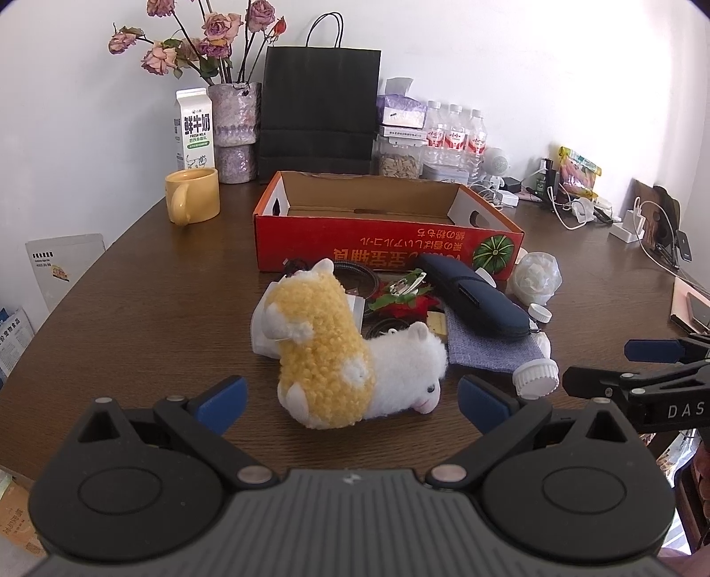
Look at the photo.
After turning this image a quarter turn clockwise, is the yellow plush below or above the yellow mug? below
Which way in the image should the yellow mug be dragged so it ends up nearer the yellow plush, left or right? right
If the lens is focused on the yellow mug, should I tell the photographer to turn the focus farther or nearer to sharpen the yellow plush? nearer
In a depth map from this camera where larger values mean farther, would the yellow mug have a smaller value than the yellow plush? no
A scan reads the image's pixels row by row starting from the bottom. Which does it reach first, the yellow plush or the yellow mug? the yellow plush
